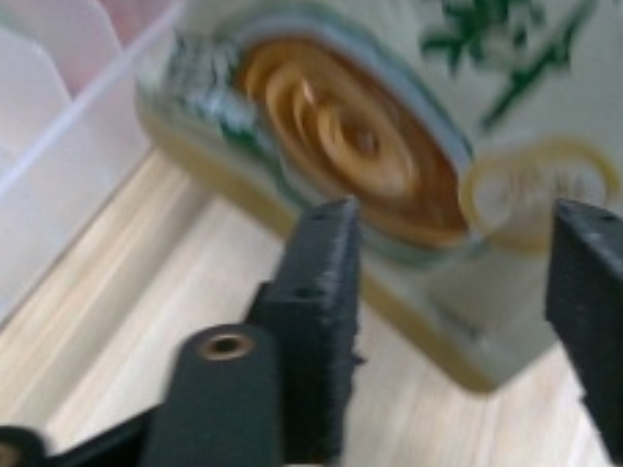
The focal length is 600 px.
less depth (the surface at (451,81) vs the surface at (97,111)): The surface at (451,81).
the surface at (198,141) depth: 6 inches.
closer to camera (the surface at (231,100) vs the surface at (166,31)): The surface at (231,100).
measured depth of the surface at (91,111): 7 inches.
the surface at (111,223) depth (from camera): 8 inches.
